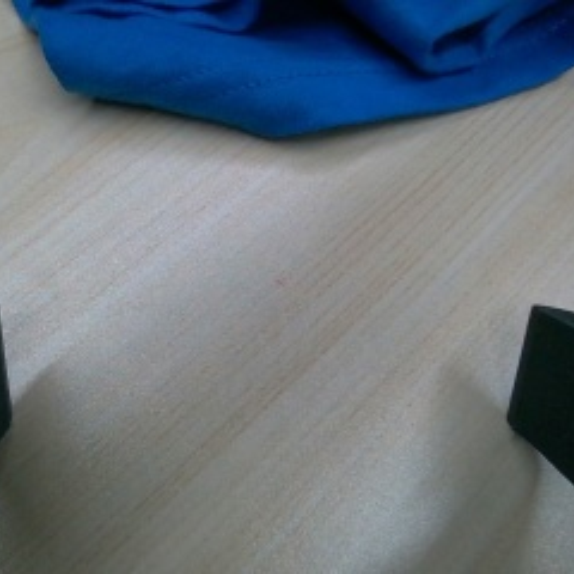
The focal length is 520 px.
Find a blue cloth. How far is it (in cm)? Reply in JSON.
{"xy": [281, 68], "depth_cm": 12.1}
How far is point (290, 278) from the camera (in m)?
0.11
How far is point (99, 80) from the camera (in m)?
0.12
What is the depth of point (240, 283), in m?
0.11
